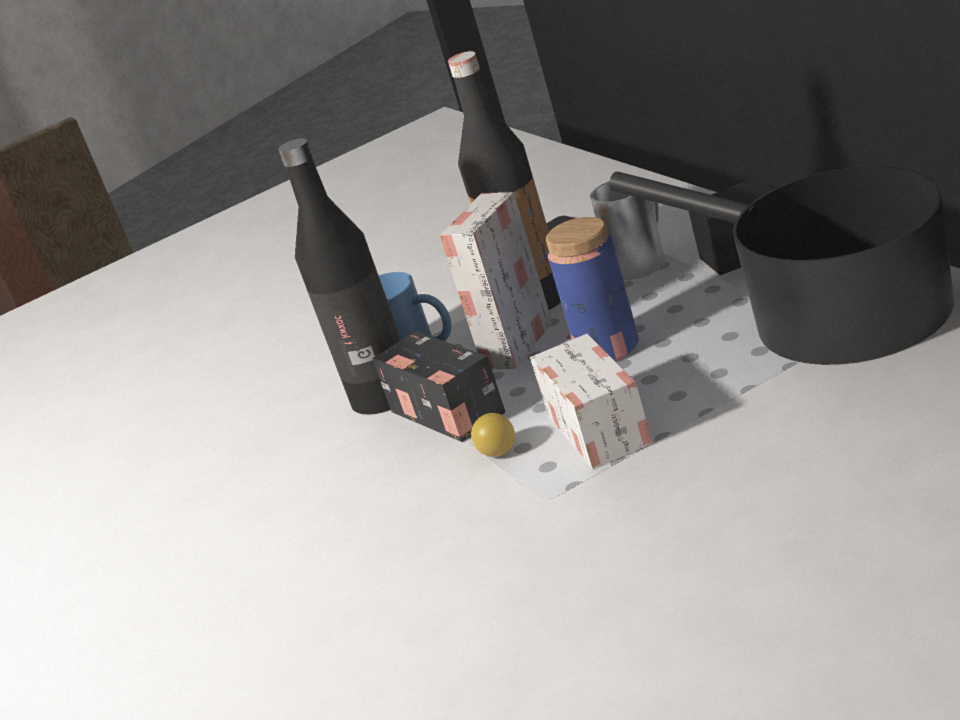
Query: Estimate how far from the lens the box at (497, 279) is. (Unit: cm)
Result: I'd estimate 158 cm.
Query: Which would the camera see as farther away: the bottle at (340, 283) or the spot at pixel (413, 7)?
Result: I'd go with the spot at pixel (413, 7).
Query: does the pot at (841, 290) exceed 300 cm in distance from the camera
Return a boolean.
Result: False
Query: Less than 80 cm from the camera: is that where the spot at pixel (543, 421) is? Return a boolean.
Result: False
Query: Note to self: check how much farther the spot at pixel (639, 69) is from the camera than the spot at pixel (885, 313). (Unit: cm)
Result: 87 cm farther.
Query: Find the distance between the spot at pixel (885, 313) and the bottle at (340, 283). (Unit: cm)
Result: My estimate is 54 cm.
